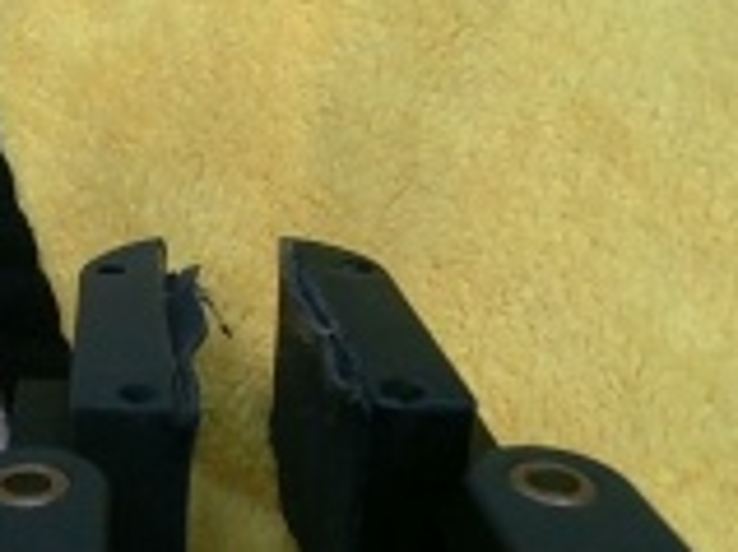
The cloth at <647, 85> to the spot at <601, 456>, how far? Say it as you would aloud. Six centimetres
between the spot at <591, 44> and the spot at <174, 262> which is further from camera The spot at <591, 44>
Estimate depth: the spot at <420, 211>. Say it as you would aloud. Twelve centimetres
What is the depth value of the cloth at <647, 85>? Say it as you would aloud. Fourteen centimetres
The spot at <498, 109> farther than the spot at <461, 521> by? Say it as you would aloud. Six centimetres
is the spot at <225, 517> closer than 6 centimetres to the camera
(Y/N) N
